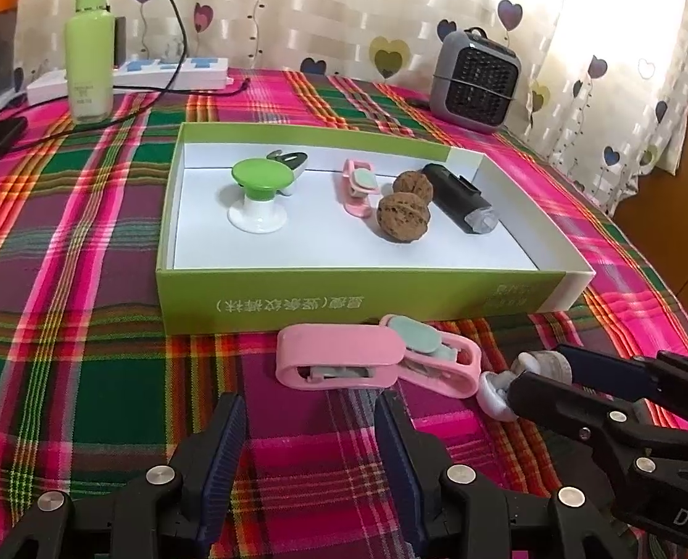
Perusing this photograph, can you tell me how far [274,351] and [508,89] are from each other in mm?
479

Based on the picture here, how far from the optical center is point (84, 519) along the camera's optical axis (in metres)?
0.054

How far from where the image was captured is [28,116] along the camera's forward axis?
0.918 ft

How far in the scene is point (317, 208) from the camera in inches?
9.10

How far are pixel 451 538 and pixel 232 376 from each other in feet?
0.334

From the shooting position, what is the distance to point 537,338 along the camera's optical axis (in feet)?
0.645

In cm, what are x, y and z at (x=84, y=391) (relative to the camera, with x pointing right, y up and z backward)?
(-9.8, -4.1, -11.5)

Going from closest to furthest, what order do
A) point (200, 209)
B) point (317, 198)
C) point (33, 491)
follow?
point (33, 491) < point (200, 209) < point (317, 198)

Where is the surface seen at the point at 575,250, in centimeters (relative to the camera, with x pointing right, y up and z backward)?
(15.2, 2.1, -21.5)

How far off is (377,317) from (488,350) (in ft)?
0.207

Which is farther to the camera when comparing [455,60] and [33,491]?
[455,60]

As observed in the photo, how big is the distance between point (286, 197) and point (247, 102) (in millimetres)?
193

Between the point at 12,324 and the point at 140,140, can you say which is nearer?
the point at 12,324

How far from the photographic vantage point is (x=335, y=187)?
255mm

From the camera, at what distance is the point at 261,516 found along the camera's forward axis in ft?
0.338

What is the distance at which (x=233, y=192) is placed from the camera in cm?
22.4

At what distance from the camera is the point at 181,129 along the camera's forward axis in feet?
0.680

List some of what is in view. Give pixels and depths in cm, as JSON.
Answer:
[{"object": "grey heater", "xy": [476, 77], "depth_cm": 42.3}, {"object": "green-topped knob", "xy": [257, 191], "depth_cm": 18.9}, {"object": "green bottle", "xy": [91, 46], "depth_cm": 22.8}, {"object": "black cylinder", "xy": [461, 197], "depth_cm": 25.5}, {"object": "small pink clip", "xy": [359, 185], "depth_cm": 22.3}, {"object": "green box", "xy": [359, 296], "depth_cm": 15.3}]
